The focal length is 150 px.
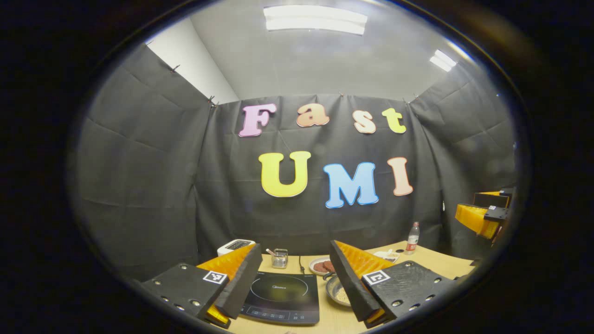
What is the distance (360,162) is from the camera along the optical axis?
0.995 m

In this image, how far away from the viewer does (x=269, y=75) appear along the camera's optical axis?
1.995m

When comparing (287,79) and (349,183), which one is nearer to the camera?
(349,183)

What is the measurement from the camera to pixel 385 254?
2.077 feet

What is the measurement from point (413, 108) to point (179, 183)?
2.158 meters

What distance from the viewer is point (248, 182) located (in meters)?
0.978

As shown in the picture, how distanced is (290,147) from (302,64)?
187.0 centimetres

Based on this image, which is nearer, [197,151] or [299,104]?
[197,151]

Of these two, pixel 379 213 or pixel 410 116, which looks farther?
pixel 410 116

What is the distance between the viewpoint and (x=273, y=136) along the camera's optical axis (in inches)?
42.64

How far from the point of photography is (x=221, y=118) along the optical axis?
3.847ft

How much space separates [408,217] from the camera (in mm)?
868

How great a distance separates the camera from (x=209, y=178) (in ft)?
3.171

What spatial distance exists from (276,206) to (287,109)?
891 millimetres

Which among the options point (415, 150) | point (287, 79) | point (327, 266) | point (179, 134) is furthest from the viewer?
point (287, 79)

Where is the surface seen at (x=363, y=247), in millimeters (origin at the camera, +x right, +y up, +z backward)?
(475, -633, -858)

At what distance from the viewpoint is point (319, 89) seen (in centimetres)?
231.9

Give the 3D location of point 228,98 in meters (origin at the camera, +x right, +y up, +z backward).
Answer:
(-1.153, 1.367, -2.033)

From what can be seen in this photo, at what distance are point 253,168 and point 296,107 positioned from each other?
692 millimetres

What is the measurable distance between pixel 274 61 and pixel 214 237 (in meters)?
2.639

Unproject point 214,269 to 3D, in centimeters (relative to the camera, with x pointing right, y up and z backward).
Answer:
(-6.6, -9.0, -7.8)

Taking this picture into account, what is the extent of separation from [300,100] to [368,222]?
126.3cm

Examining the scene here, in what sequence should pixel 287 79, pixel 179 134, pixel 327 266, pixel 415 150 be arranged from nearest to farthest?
1. pixel 327 266
2. pixel 179 134
3. pixel 415 150
4. pixel 287 79
